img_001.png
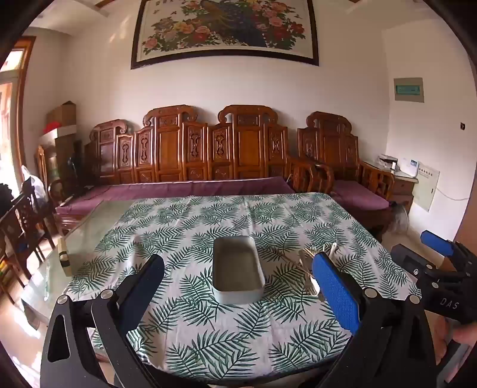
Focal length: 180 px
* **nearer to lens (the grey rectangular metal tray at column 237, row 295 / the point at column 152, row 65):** The grey rectangular metal tray at column 237, row 295.
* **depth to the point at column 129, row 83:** 4.2 ft.
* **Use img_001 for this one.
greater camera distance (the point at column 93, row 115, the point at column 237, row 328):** The point at column 93, row 115.
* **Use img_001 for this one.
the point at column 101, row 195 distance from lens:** 4.2 ft.
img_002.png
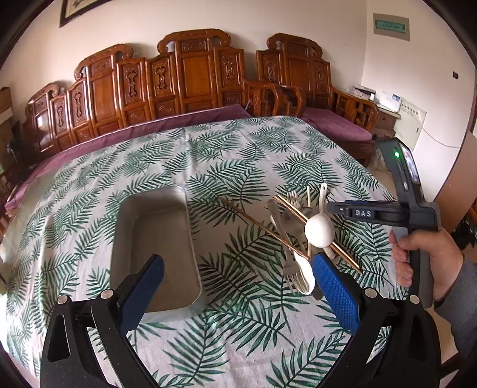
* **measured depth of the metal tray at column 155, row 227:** 1.0 ft.
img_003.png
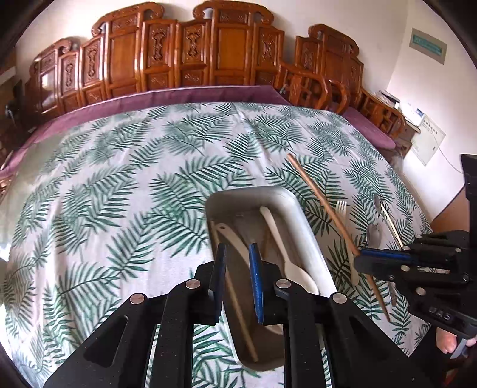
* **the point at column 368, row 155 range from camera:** 1.6 ft.
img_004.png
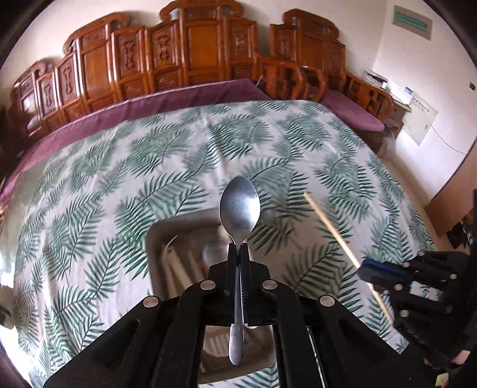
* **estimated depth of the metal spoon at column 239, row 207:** 0.5 ft.
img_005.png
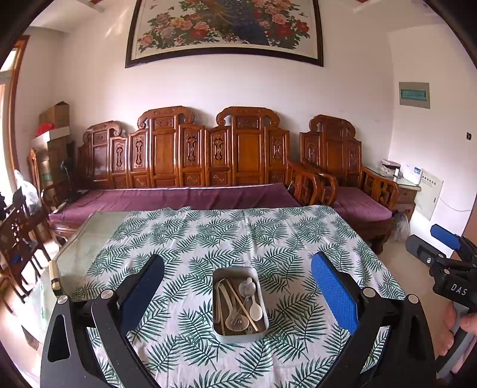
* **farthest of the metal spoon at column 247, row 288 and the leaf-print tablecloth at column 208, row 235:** The leaf-print tablecloth.
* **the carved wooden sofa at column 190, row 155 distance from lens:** 4.7 ft.
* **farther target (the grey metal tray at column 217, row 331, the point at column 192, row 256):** The point at column 192, row 256.
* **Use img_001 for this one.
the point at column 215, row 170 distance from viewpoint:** 5.1 ft.
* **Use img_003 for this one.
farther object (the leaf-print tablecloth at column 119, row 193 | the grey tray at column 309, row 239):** The leaf-print tablecloth.
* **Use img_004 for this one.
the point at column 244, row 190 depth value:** 0.5 ft.
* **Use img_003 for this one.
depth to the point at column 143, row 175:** 1.0 ft.
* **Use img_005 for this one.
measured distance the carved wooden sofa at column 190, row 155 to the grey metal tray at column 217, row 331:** 4.4 ft.
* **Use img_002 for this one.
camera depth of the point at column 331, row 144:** 1.9 ft.
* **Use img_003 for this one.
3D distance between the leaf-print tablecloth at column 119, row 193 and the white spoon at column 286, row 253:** 0.9 ft.
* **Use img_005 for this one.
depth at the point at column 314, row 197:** 3.3 ft.
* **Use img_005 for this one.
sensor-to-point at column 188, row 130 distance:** 4.6 ft.
